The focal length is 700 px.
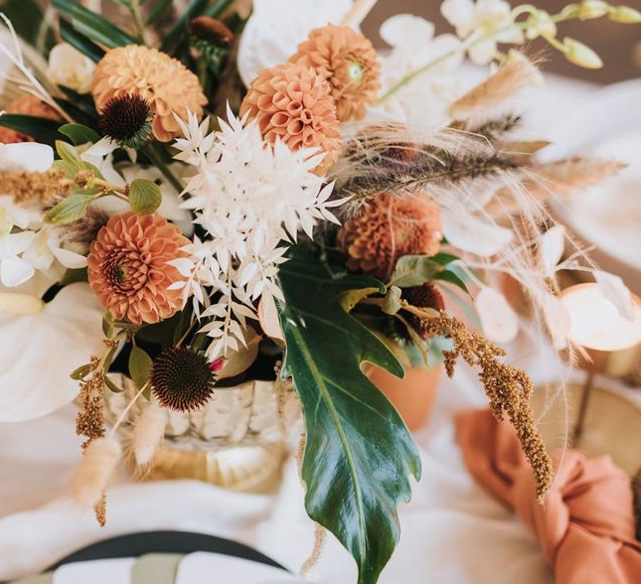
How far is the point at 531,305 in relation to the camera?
45 centimetres

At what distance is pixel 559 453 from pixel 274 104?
292 mm

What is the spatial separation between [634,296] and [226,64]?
361 millimetres

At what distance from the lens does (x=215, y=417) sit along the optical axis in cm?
45

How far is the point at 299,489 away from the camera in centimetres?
54

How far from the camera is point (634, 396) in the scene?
24.5 inches

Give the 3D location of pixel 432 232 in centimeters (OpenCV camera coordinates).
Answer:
(7, -4, 43)

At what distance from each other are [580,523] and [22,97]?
0.49m

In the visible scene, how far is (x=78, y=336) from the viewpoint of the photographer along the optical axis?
1.34 ft

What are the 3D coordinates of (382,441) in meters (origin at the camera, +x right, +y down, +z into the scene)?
(0.03, 0.08, 0.39)

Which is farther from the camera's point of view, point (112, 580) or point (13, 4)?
point (13, 4)

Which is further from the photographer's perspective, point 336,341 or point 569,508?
point 569,508

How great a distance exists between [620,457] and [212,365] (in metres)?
0.38

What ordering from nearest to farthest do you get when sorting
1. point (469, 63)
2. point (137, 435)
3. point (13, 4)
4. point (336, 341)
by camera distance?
point (137, 435) < point (336, 341) < point (13, 4) < point (469, 63)

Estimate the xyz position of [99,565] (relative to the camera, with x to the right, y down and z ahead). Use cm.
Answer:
(-15, 18, 46)

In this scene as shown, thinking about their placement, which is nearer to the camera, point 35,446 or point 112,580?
point 112,580

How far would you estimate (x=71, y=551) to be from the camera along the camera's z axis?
0.48m

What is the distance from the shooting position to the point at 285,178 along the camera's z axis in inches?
13.2

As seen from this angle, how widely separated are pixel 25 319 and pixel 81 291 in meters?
0.04

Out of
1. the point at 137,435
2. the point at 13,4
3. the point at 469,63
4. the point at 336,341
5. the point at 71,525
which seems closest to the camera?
the point at 137,435

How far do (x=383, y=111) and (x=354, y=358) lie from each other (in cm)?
18

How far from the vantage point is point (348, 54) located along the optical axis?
410 millimetres

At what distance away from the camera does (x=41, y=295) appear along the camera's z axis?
415mm
